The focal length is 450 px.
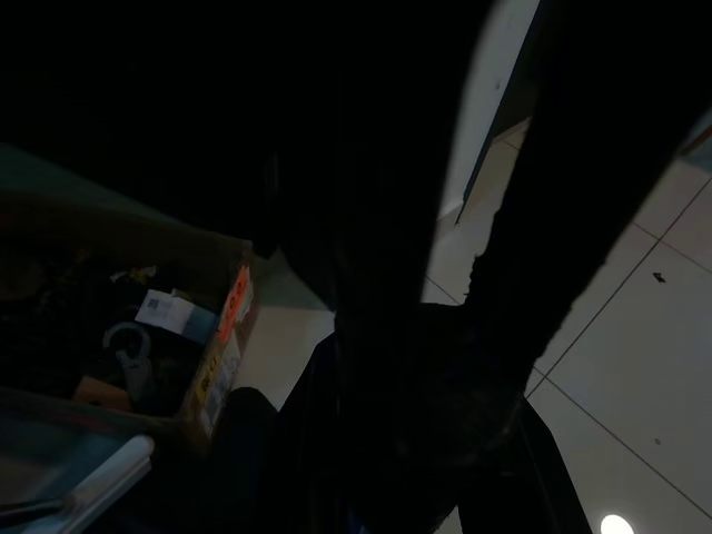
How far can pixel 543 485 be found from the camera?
0.063 m

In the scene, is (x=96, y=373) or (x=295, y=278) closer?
(x=96, y=373)

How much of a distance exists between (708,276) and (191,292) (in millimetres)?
1053

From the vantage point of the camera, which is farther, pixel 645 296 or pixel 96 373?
pixel 645 296

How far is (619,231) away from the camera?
7.3 cm

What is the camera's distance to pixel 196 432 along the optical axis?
22.28 inches

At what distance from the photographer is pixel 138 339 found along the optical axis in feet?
2.111

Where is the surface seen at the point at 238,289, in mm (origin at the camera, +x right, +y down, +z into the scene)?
(-174, 44, 666)

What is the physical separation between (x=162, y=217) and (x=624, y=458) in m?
0.987

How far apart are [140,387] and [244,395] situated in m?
0.151

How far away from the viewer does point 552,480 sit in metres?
0.065

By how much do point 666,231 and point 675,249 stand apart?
0.054 m

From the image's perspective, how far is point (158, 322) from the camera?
2.050ft

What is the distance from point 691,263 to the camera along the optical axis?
98.4 cm

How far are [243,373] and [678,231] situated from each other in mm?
1018

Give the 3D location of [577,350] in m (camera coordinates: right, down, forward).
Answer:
(0.424, 0.174, 0.856)

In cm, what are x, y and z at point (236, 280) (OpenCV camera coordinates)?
(-17.3, 3.0, 64.9)

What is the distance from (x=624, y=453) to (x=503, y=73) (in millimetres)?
686

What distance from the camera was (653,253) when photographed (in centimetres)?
99.9

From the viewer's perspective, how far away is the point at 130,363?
0.607m
